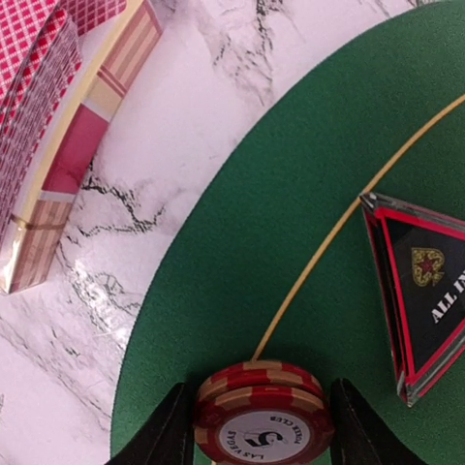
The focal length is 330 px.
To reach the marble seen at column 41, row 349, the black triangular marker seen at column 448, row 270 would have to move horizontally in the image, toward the left.
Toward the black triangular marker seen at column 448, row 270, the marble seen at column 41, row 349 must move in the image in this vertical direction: up.
